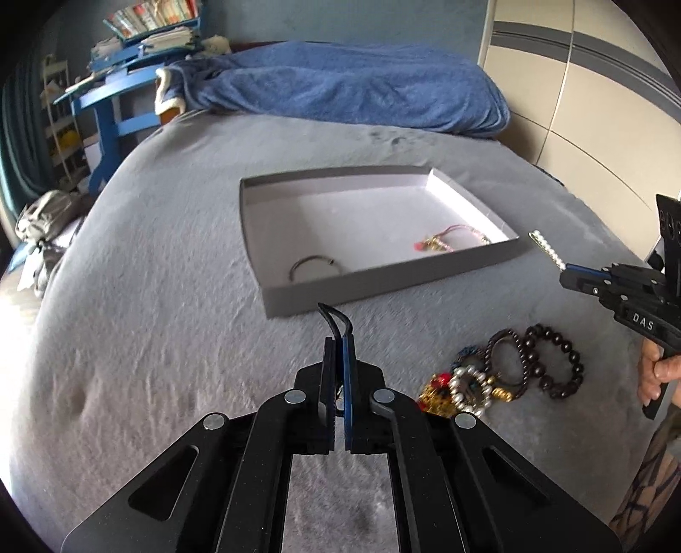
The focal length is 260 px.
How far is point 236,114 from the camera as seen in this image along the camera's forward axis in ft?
2.334

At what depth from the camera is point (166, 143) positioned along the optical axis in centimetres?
42.5

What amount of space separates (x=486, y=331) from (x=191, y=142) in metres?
0.654

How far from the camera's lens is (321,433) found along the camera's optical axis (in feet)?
0.221

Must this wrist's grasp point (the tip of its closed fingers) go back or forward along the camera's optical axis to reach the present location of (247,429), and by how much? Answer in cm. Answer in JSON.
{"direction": "back", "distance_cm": 6.1}

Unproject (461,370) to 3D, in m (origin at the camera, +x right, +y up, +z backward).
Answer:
(0.086, -0.064, -0.166)

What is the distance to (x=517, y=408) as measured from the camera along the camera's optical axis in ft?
0.503

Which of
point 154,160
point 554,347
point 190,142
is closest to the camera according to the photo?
point 554,347

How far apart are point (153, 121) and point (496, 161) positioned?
1764 mm

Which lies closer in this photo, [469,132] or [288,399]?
[288,399]

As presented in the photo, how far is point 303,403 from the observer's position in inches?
2.99

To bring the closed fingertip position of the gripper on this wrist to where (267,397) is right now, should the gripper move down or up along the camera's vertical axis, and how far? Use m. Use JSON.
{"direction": "down", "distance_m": 0.041}

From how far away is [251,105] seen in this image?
27.98 inches

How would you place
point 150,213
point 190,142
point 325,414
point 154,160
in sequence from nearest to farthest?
point 325,414 → point 150,213 → point 154,160 → point 190,142

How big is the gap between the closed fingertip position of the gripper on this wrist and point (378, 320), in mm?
82

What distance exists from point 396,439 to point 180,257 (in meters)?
0.253

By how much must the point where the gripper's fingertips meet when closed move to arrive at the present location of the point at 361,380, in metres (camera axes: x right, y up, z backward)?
(0.008, -0.002, 0.040)

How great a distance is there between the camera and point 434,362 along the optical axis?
18.3 centimetres

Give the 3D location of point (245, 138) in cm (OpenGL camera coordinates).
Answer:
(-22.2, 33.5, -52.0)

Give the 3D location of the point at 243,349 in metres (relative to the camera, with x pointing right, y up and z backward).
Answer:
(-0.070, -0.050, -0.176)

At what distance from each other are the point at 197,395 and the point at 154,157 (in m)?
0.488

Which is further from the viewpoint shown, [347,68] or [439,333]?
[347,68]

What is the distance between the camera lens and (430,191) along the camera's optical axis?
386 millimetres

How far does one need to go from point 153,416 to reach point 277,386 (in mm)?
94

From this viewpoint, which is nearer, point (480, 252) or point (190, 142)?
point (480, 252)

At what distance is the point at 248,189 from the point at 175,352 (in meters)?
0.214

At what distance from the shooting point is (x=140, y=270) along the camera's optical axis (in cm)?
20.6
